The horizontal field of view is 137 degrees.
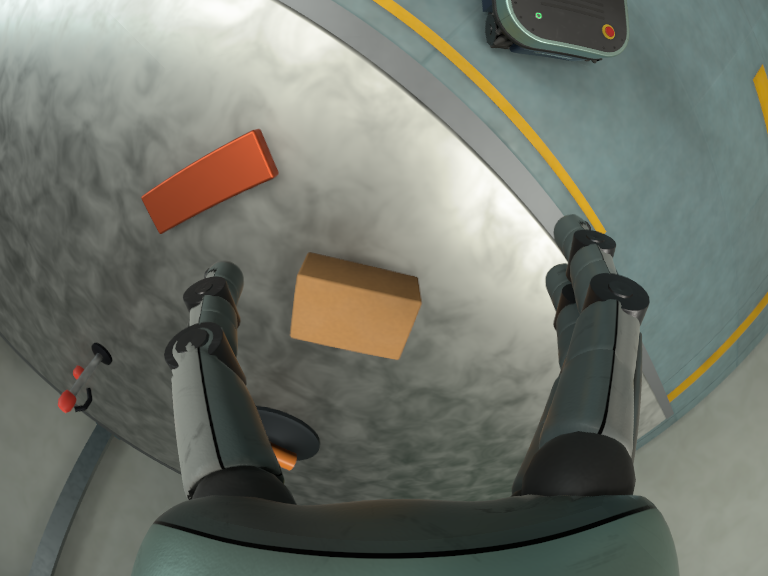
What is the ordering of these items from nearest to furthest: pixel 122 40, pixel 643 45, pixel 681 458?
pixel 122 40
pixel 643 45
pixel 681 458

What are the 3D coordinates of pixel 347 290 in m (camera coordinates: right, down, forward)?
(-0.033, 0.002, 0.293)

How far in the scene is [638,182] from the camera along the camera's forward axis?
1.022 m

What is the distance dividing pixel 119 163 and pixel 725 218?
2.382 meters

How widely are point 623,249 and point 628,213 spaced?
17.9 centimetres

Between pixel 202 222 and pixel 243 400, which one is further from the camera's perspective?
pixel 202 222

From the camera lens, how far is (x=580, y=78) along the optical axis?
83.4 centimetres

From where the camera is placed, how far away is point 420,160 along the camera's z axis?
277mm

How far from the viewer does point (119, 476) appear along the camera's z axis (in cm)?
205.0

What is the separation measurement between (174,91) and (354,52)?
183mm

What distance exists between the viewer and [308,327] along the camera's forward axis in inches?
12.51

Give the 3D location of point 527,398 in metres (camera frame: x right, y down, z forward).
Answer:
(0.230, 0.177, 0.460)

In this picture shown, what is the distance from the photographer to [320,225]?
0.312 meters

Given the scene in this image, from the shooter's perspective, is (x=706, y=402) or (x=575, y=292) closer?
(x=575, y=292)

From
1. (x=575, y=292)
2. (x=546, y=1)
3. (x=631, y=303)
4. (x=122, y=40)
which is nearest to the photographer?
(x=631, y=303)

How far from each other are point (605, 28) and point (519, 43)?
0.277 metres

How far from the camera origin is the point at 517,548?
0.078ft

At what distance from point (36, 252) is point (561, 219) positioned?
2.313 feet

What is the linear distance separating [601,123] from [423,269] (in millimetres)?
1146

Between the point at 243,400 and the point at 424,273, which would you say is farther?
the point at 424,273

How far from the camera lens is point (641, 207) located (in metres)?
1.080

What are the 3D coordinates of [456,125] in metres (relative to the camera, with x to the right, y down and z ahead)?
(0.065, -0.145, 0.258)

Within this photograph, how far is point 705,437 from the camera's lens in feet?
5.831
